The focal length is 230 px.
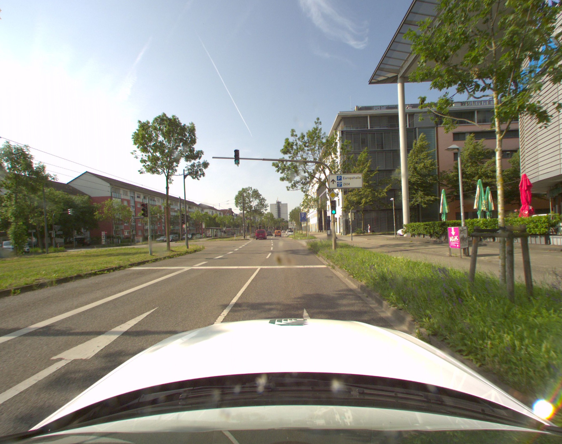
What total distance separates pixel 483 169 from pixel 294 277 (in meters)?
38.9

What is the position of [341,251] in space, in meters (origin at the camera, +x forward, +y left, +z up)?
(11.86, -3.14, -1.50)

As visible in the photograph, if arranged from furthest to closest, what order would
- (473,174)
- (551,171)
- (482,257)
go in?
(473,174), (551,171), (482,257)

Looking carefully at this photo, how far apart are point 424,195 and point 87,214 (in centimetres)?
5824

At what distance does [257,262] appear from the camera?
11.4 metres

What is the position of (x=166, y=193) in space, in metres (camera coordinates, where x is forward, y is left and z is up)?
(17.08, 8.19, 2.02)

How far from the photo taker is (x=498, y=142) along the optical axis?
11.9 feet

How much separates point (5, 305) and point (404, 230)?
83.2 ft

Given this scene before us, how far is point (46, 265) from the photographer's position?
11969 millimetres

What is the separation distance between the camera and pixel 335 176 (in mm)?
13661

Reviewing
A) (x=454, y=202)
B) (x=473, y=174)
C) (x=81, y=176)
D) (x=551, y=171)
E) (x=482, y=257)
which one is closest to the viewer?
(x=482, y=257)

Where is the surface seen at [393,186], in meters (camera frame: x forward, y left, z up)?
(41.14, -19.90, 6.20)

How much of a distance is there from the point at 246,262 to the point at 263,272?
3009mm

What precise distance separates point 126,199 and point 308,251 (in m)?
64.6

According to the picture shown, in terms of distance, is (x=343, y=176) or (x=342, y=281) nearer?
(x=342, y=281)

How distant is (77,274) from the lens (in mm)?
8186

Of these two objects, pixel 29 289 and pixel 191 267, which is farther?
pixel 191 267

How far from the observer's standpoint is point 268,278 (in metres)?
7.58

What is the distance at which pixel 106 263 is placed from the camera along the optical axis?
1143 cm

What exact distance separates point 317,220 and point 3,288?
240 ft

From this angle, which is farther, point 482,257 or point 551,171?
point 551,171

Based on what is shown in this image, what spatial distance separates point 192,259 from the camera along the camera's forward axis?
1325 centimetres

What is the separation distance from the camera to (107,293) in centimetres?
599
